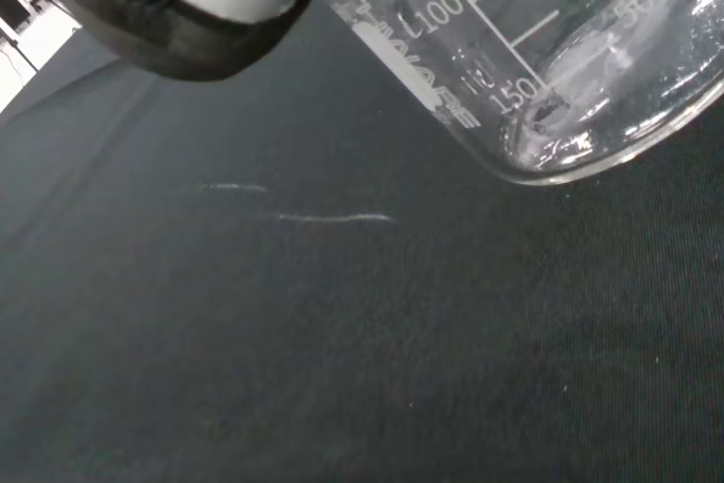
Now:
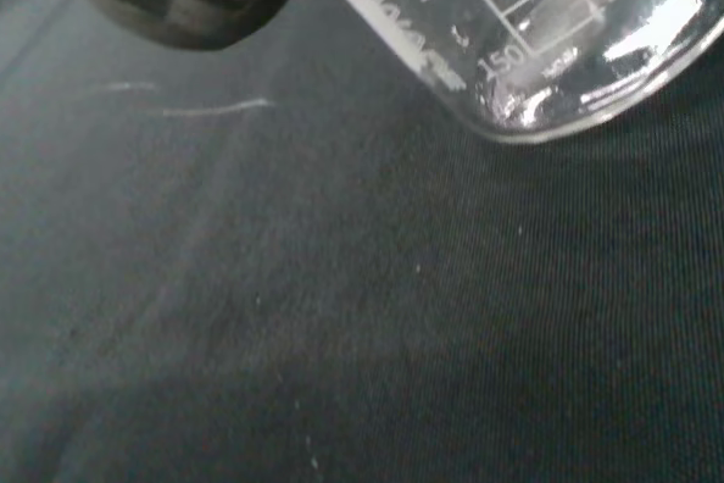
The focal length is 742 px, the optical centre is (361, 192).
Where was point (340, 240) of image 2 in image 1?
[483, 355]
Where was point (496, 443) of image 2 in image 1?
out of view
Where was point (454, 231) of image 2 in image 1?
[594, 354]
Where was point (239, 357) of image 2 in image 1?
[402, 457]
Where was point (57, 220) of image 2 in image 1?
[185, 314]
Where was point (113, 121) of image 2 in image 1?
[227, 221]
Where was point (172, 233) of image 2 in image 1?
[310, 335]
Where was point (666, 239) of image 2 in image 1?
out of view
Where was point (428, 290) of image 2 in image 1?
[578, 407]
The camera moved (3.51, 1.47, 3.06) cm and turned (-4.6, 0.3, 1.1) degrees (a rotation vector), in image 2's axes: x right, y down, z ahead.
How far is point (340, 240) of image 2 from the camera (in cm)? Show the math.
Match in image 1: (483, 355)
Lens distortion: small
With the camera's turn undone = (483, 355) rotated by (4.6, -0.3, -1.1) degrees = (480, 291)
Shift in x = 480 - 340 = 140 px
Pixels from centre = 480 - 361 = 119 px
Depth = (focal length × move right - pixels from centre × move ahead) / shift = (742 × 3.51 - 119 × 3.06) / 140 = (2604.42 - 364.14) / 140 = 2240.28 / 140 = 16.0 cm
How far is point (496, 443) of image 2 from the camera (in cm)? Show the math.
Match in image 1: out of view, so can't triangulate
Estimated depth ≈ 11.0 cm
